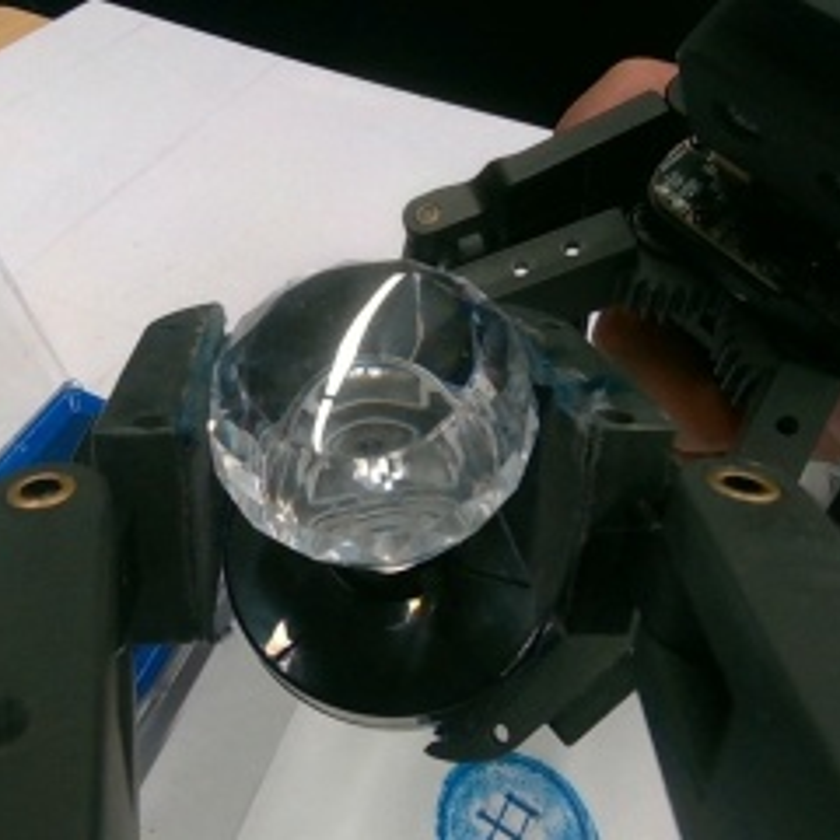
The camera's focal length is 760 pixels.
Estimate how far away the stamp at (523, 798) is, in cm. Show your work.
Real size ≈ 3.9 cm
Edges: (439, 798), (579, 798)
Size in pixels = 579 - 439 = 140 px
Distance from the camera = focal length × real size / size in pixels = 760 × 3.9 / 140 = 21.2 cm
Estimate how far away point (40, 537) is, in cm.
7.0
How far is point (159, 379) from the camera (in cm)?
8.9
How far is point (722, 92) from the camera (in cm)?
10.6
